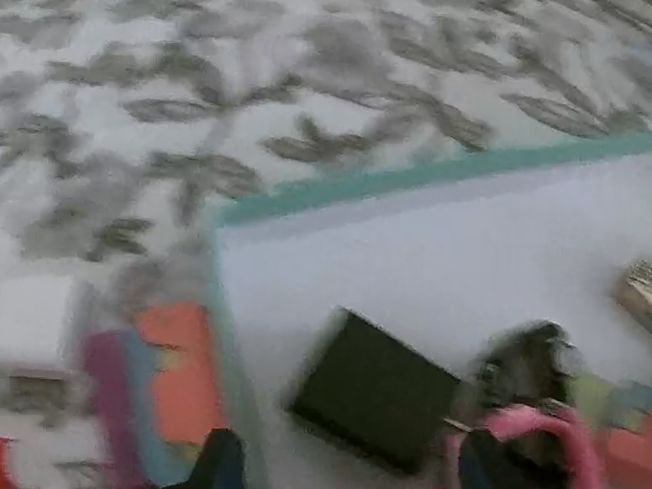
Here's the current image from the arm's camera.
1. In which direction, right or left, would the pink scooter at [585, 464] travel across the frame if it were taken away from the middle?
right
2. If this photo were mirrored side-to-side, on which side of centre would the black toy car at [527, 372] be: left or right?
left
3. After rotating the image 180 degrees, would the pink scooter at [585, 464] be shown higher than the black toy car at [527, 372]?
yes
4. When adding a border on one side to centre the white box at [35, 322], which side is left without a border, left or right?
right
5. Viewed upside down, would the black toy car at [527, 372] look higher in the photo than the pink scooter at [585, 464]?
no
